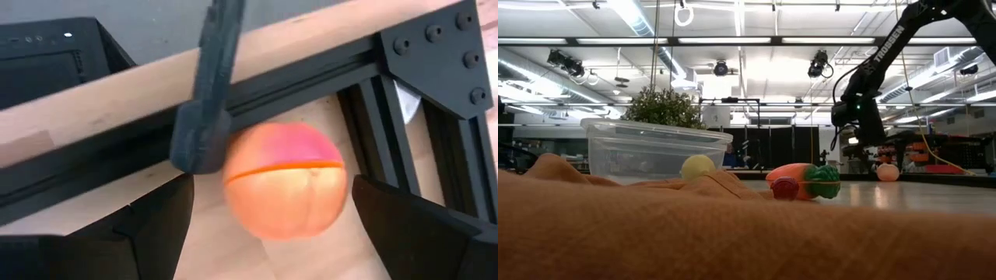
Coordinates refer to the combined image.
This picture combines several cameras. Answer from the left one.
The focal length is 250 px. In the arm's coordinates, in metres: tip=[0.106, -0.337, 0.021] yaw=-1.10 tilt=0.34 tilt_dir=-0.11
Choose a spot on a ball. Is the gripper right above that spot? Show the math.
Ball: at (284, 183)
Where the gripper would land: (271, 185)
Error right in the picture ≈ 0.001 m
Error up in the picture ≈ 0.004 m
Picture right, in the arm's axes = (cos(yaw), sin(yaw)) = (cos(-1.10), sin(-1.10)) = (0.454, -0.891)
Picture up, in the arm's axes = (-sin(yaw), cos(yaw)) = (0.891, 0.454)
Move = error right * picture right + error up * picture up = 0.001 * (0.454, -0.891) + 0.004 * (0.891, 0.454) = (0.004, 0.001) m
Goal = tip + move = (0.106, -0.337) + (0.004, 0.001) = (0.110, -0.336) m
Length of the move = sqrt(0.004^2 + 0.001^2) = 0.004 m
Lined up (within 0.02 m)? 0.004 < 0.02, so yes
